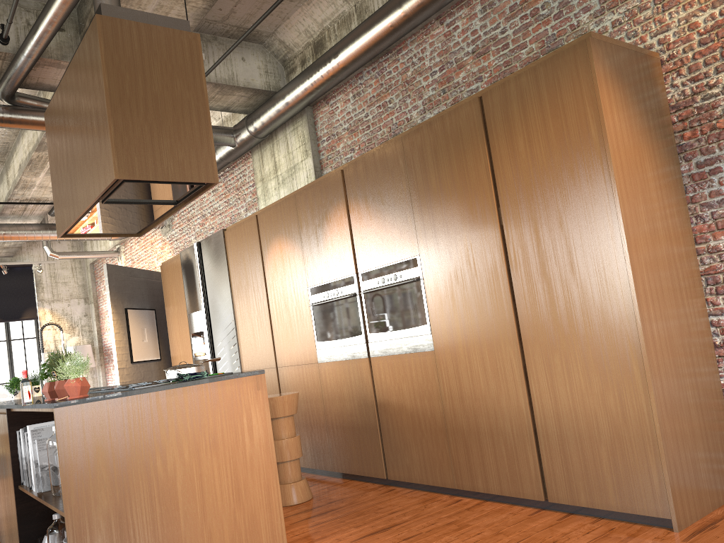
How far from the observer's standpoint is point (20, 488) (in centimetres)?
456

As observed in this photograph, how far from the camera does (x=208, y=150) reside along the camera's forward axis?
4.10 meters

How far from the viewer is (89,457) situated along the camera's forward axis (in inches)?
132

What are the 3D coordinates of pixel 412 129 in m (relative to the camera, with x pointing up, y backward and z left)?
(1.34, -5.18, -0.42)

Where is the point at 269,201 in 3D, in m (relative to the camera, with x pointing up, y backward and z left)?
(1.26, -8.70, 1.29)

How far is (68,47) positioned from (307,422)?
15.3 feet

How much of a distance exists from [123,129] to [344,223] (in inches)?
101

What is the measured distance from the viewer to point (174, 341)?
31.8 feet

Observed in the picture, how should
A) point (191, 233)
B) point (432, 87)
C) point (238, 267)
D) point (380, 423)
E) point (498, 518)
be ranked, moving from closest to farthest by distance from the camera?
point (498, 518)
point (380, 423)
point (432, 87)
point (238, 267)
point (191, 233)

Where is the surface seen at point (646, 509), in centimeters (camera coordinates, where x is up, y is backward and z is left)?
(-130, -375, -170)

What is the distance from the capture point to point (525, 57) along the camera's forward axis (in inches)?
209

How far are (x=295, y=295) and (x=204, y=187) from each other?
8.71 ft

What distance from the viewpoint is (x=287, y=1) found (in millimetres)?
7099

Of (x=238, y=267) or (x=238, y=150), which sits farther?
(x=238, y=150)

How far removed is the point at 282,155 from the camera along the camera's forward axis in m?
8.33

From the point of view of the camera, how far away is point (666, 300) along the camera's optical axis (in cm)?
392

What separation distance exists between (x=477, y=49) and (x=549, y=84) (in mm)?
1836

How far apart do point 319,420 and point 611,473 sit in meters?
3.31

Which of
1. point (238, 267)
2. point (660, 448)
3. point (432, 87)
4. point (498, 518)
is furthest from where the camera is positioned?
point (238, 267)

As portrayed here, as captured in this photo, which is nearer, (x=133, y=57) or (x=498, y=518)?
(x=133, y=57)

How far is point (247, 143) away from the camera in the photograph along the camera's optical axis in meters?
8.41

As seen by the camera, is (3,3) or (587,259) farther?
(3,3)

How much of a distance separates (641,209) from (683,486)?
1683 millimetres
